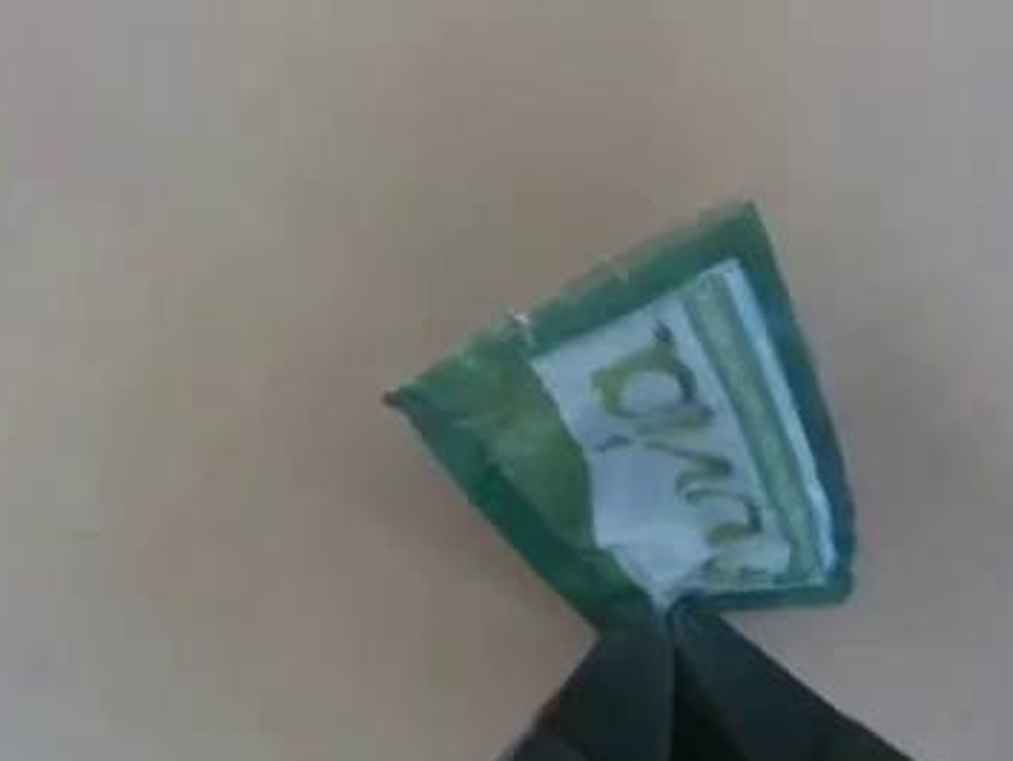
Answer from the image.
I need the width of the green sachet near (621, 417).
Answer:
0.037 m
